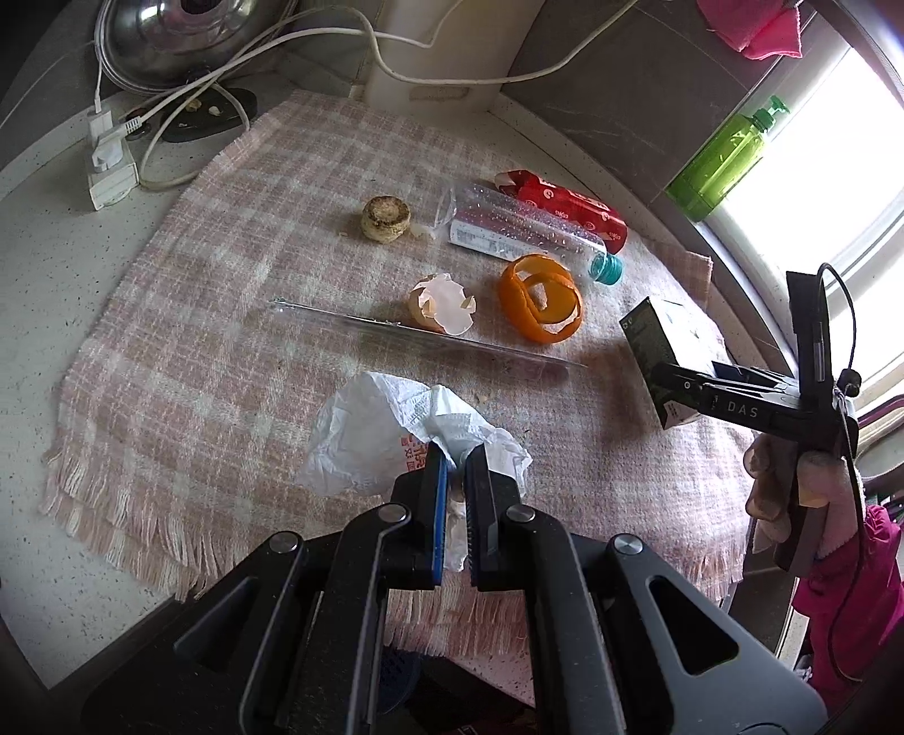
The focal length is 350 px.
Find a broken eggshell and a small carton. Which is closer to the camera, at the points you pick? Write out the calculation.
Broken eggshell: pixel (440, 307), depth ≈ 22.2 cm
Small carton: pixel (660, 330), depth ≈ 24.5 cm
Comparison: 22.2 < 24.5
Closer: broken eggshell
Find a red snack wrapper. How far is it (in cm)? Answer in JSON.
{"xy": [522, 185], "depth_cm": 29.5}
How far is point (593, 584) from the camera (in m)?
0.062
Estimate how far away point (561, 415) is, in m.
0.239
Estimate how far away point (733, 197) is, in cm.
44.3
